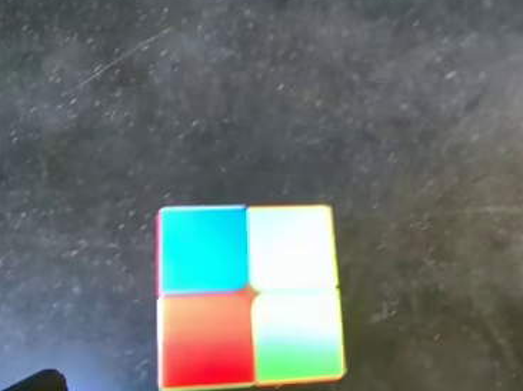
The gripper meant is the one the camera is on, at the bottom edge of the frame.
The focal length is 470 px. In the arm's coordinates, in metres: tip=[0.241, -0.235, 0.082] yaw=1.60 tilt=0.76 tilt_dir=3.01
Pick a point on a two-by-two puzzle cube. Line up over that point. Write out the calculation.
Two-by-two puzzle cube: at (250, 297)
Spot straight below the gripper: (280, 379)
Offset right in the picture ≈ -0.009 m
Offset up in the picture ≈ 0.021 m
Picture right, in the arm's axes = (cos(yaw), sin(yaw)) = (cos(1.60), sin(1.60)) = (-0.029, 1.000)
Picture up, in the arm's axes = (-sin(yaw), cos(yaw)) = (-1.000, -0.029)
Move = offset right * picture right + offset up * picture up = -0.009 * (-0.029, 1.000) + 0.021 * (-1.000, -0.029) = (-0.021, -0.010) m
Goal = tip + move = (0.241, -0.235) + (-0.021, -0.010) = (0.220, -0.245) m
Distance to move = sqrt((-0.021)^2 + (-0.010)^2) = 0.023 m
Lined up to begin with (within 0.02 m)? 0.023 >= 0.02, so no
